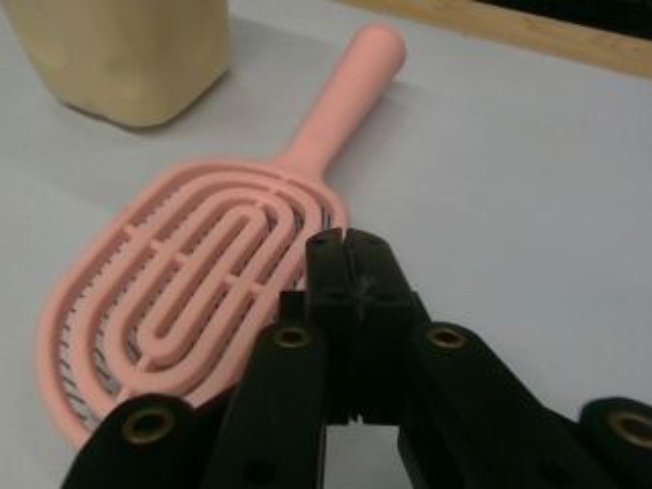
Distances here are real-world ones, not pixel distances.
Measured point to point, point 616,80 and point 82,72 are 0.30m apart.
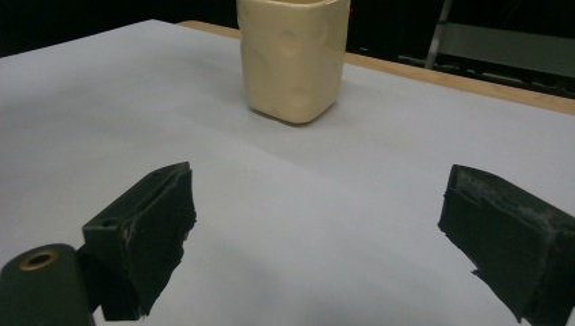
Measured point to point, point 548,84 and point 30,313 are 2.14m apart.
